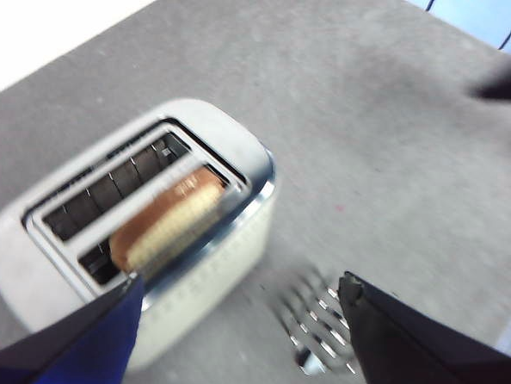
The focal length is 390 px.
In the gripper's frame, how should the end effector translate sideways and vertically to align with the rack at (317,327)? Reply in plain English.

The in-plane displacement from the gripper axis to the rack at (317,327) amounts to 4 in right and 9 in down.

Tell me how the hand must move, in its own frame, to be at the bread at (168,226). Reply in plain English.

The TCP reaches the bread at (168,226) after a tool-frame translation of 2 in left, 2 in down and 6 in forward.

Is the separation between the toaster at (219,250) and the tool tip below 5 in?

no

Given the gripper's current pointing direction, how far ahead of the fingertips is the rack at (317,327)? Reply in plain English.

The rack at (317,327): 11 in.

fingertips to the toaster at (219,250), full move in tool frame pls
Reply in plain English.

Shift 1 in left, 3 in down and 7 in forward.

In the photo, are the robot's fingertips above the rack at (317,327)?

Yes.

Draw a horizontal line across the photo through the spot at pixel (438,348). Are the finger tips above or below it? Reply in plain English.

In the photo, the finger tips are above the spot at pixel (438,348).

